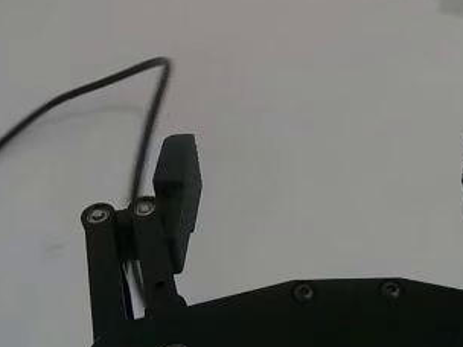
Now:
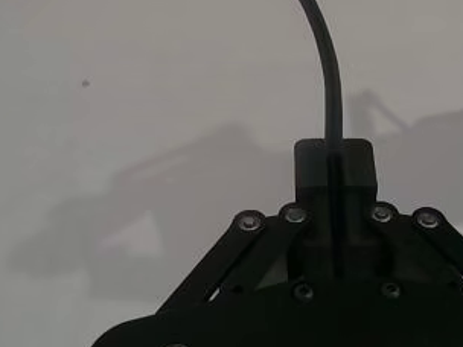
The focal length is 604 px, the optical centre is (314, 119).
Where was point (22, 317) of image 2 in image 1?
[198, 93]
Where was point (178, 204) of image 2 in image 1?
[328, 17]
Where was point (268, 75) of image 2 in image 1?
out of view
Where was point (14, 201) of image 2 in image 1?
[186, 13]
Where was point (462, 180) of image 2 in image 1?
out of view
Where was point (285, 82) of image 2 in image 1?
out of view
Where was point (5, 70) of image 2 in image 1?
out of view
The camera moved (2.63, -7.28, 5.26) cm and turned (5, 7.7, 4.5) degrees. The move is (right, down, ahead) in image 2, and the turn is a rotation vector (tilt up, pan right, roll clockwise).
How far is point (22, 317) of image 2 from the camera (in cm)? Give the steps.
In image 1: (198, 93)
Lens distortion: small
Without the rotation = (198, 93) rotated by (-5, -7.7, -4.5) degrees = (111, 159)
Disparity in y = 159 − 317 = -158 px
Pixels from centre = 159 − 119 = 40 px
Depth = (focal length × move down − pixels from centre × move ahead) / disparity = (604 × (-7.28) − 40 × 5.26) / (-158) = (-4397.12 − 210.4) / (-158) = -4607.52 / (-158) = 29.2 cm
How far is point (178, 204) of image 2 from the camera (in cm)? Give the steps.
In image 1: (328, 17)
Lens distortion: small
Without the rotation = (328, 17) rotated by (-5, -7.7, -4.5) degrees = (241, 72)
Disparity in y = 72 − 204 = -132 px
Pixels from centre = 72 − 119 = -47 px
Depth = (focal length × move down − pixels from centre × move ahead) / disparity = (604 × (-7.28) − (-47) × 5.26) / (-132) = (-4397.12 − (-247.22)) / (-132) = -4149.9 / (-132) = 31.4 cm
